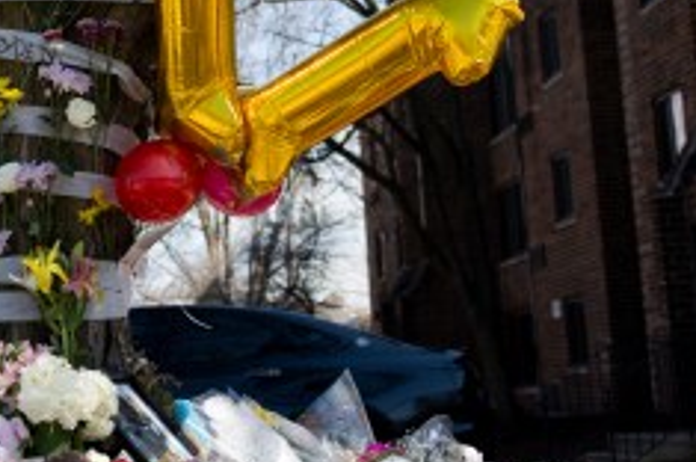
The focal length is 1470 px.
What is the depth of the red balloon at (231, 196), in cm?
573.0
